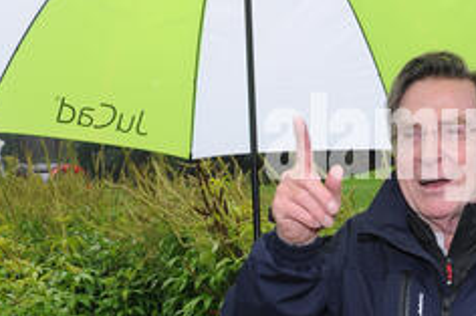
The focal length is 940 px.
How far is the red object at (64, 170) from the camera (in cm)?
687.1
